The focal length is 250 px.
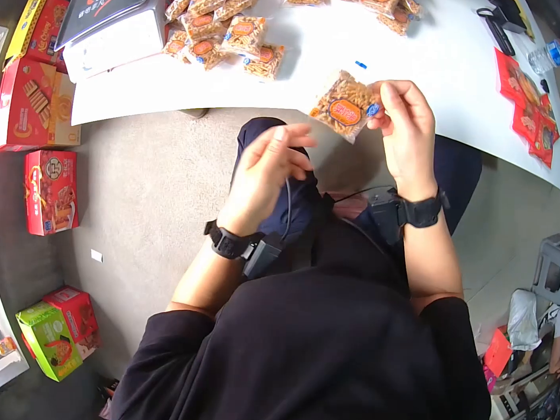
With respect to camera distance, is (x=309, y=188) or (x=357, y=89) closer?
(x=357, y=89)

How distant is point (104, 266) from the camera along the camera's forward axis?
3.388 ft

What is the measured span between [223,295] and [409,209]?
0.27 m

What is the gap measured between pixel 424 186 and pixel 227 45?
1.215 feet

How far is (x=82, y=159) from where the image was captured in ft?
3.17

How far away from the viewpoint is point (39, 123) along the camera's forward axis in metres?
0.64

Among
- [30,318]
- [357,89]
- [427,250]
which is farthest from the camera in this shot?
[30,318]

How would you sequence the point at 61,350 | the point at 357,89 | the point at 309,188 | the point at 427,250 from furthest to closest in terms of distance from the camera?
the point at 61,350 → the point at 309,188 → the point at 427,250 → the point at 357,89

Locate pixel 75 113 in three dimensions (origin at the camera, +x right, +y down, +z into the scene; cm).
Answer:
(-55.3, -27.7, 46.0)

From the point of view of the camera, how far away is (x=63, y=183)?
0.90 metres

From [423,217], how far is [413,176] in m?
0.05

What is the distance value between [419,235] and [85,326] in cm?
171.2

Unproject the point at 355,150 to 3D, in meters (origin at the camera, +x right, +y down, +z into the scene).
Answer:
(0.277, -0.212, 0.844)

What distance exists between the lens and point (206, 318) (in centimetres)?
27.6

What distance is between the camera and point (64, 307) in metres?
0.89

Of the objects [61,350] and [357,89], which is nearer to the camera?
[357,89]

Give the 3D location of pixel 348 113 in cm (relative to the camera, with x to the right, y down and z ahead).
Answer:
(7.8, -10.6, 25.1)

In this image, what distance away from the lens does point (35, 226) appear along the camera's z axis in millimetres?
747

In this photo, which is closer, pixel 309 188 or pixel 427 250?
pixel 427 250

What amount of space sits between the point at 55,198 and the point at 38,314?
66.6cm

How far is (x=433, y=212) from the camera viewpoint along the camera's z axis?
0.828ft

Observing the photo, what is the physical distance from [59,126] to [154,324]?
48.19 inches

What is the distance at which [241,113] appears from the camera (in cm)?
87.4
